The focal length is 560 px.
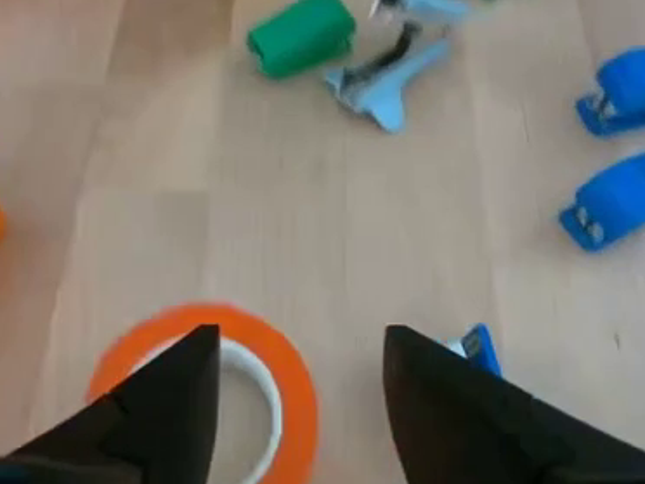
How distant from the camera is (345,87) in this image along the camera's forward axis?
210 mm

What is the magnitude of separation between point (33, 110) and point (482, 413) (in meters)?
0.203

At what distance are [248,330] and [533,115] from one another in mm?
137

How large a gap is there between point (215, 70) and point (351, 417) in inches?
5.53

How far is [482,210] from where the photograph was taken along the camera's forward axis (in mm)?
197

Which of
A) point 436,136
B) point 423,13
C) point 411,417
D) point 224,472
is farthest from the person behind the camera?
point 436,136

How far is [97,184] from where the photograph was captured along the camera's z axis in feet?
0.636

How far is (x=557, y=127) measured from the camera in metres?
0.214

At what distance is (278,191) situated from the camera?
0.196 metres

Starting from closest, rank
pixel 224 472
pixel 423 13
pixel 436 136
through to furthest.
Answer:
pixel 224 472
pixel 423 13
pixel 436 136

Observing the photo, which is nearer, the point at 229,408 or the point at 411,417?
the point at 411,417

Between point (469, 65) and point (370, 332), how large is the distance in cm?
11.5

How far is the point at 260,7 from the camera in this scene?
0.772 ft

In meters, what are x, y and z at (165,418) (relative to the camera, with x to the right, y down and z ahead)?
(-0.019, 0.021, 0.065)

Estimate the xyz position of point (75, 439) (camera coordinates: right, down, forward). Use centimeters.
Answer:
(-2.7, 2.2, 5.8)

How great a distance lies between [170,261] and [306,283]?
0.045 metres

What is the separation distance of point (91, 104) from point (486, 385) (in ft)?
0.610

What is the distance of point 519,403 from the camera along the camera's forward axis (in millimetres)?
76

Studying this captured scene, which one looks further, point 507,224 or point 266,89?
point 266,89

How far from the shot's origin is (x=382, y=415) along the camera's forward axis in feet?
0.540

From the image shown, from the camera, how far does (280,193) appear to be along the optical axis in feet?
0.642

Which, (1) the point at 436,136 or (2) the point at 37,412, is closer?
(2) the point at 37,412

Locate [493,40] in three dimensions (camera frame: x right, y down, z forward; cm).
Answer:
(6.6, -7.9, 23.1)
